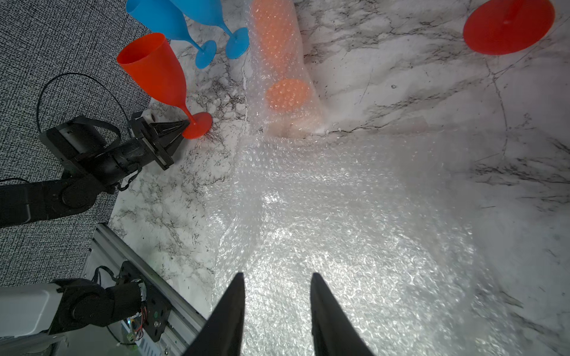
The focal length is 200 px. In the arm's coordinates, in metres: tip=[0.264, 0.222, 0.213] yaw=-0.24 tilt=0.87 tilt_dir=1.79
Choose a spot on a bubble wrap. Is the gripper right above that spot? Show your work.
Bubble wrap: pixel (283, 103)
Spot straight below the gripper: (348, 255)
Gap right in the picture ≈ -0.063 m
Gap up in the picture ≈ 0.196 m
Picture right, in the arm's axes = (cos(yaw), sin(yaw)) = (cos(-0.24), sin(-0.24)) = (0.971, -0.238)
Picture up, in the arm's axes = (-sin(yaw), cos(yaw)) = (0.238, 0.971)
Move = gap right × picture right + gap up × picture up = -0.063 × (0.971, -0.238) + 0.196 × (0.238, 0.971) = (-0.015, 0.205) m
Target = tip + move = (0.264, 0.222) + (-0.015, 0.205) = (0.249, 0.427) m
Length of the move = √((-0.015)² + 0.205²) = 0.206 m
Lined up (within 0.02 m)? 0.206 ≥ 0.02, so no
